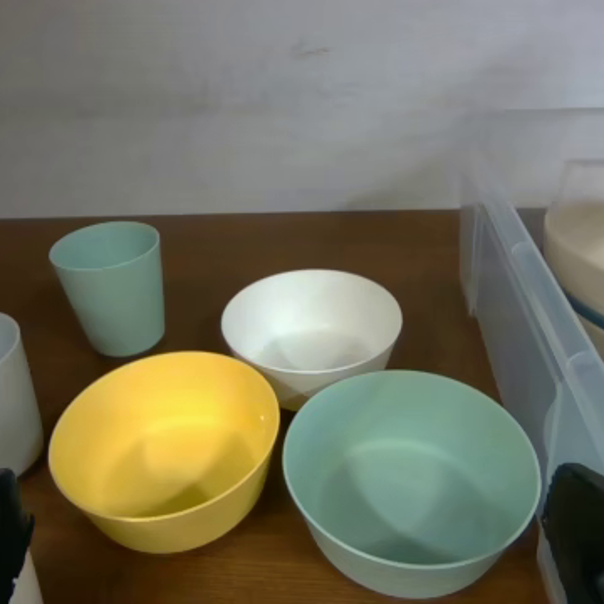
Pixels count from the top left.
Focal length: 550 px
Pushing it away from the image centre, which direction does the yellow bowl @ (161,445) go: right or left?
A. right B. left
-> B. left
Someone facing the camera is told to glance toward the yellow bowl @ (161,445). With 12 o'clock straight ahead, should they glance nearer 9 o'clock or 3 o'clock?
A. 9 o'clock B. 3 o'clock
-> B. 3 o'clock
